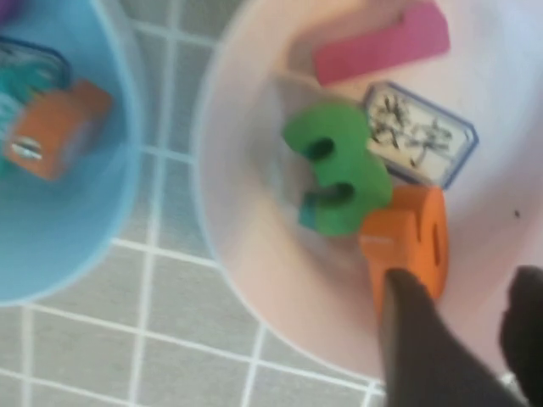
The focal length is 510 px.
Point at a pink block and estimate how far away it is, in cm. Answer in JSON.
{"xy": [382, 43], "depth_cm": 14.8}
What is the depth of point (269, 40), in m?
0.140
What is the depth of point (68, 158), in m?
0.158
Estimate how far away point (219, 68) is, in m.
0.123
